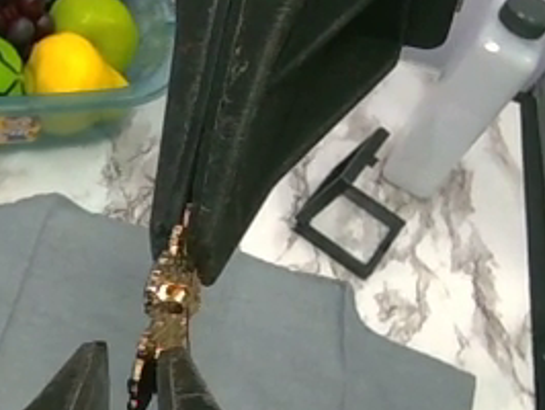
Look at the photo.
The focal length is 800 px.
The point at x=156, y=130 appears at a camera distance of 0.66 m.
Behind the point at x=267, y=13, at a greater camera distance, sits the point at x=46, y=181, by 0.45 m.
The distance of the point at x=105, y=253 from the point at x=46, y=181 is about 0.08 m.
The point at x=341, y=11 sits 0.16 m from the camera.
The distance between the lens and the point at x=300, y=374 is 0.57 m.
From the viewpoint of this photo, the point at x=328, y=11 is 0.16 m away.
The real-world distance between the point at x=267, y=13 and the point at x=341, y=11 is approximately 0.03 m.
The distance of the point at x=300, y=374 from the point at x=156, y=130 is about 0.23 m.
